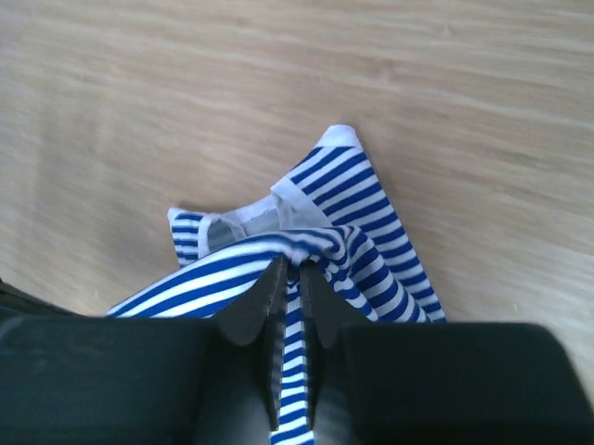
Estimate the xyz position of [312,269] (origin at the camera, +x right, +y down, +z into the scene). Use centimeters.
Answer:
(0.5, 1.7, 12.8)

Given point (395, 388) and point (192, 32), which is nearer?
point (395, 388)

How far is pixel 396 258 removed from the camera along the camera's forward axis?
0.670 feet

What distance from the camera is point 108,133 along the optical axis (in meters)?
0.304

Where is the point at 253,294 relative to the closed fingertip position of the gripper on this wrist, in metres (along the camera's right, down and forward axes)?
(-0.009, 0.002, -0.049)

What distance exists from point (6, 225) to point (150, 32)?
275 millimetres

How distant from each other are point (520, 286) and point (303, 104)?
161 mm

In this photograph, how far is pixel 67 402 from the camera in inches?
1.19

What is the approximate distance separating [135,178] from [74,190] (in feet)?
0.260

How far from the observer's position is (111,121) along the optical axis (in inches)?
11.81

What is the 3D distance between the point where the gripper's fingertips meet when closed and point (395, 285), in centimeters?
7.4

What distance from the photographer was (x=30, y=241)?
0.371m

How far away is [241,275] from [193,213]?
106 millimetres

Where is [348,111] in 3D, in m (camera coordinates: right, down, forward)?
(0.030, -0.066, 0.216)

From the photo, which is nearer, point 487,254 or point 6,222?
point 487,254

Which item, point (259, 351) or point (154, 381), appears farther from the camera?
point (259, 351)

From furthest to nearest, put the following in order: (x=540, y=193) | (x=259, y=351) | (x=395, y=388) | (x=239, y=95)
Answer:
(x=239, y=95) > (x=540, y=193) > (x=259, y=351) > (x=395, y=388)

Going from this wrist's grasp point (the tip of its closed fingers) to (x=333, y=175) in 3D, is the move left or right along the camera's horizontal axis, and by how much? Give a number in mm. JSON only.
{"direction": "right", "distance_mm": 23}

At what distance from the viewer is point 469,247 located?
198 millimetres

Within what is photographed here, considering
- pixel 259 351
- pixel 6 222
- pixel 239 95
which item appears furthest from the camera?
pixel 6 222

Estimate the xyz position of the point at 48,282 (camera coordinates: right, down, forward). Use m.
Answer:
(-0.253, 0.061, 0.365)

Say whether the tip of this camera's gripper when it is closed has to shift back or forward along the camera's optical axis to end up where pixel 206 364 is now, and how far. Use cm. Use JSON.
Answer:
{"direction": "back", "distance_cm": 10.3}

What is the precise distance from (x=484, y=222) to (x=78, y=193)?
331 mm

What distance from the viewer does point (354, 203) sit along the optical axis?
0.206 meters

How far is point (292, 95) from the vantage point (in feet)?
0.755

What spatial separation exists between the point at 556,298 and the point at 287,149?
172 mm

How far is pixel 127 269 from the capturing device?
1.030 ft
